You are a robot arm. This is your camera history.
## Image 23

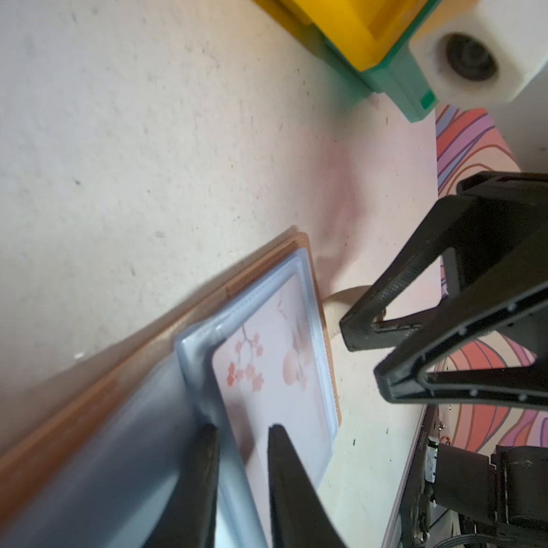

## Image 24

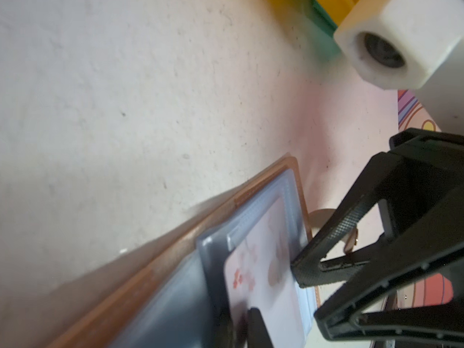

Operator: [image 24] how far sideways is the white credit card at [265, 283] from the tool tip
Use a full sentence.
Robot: In the left-right direction, the white credit card at [265, 283] is displaced from the claw by 0.013 m right.
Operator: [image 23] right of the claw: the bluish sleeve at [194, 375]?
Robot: no
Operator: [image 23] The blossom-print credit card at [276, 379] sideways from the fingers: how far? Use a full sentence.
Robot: To be in line with the blossom-print credit card at [276, 379], the fingertips should slide 0.014 m right.
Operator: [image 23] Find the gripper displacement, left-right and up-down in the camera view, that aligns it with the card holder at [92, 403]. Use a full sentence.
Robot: Lining up the fingers on the card holder at [92, 403] means moving them 0.034 m left and 0.031 m up.
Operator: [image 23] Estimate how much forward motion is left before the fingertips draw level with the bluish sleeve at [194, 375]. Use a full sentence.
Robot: Along the gripper's pointing direction, the bluish sleeve at [194, 375] lies ahead of the fingertips by 0.007 m.
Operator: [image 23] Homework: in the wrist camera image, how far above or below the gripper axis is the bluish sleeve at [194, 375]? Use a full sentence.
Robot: In the tool frame, the up-or-down offset from the tool line to the bluish sleeve at [194, 375] is 0.020 m up.
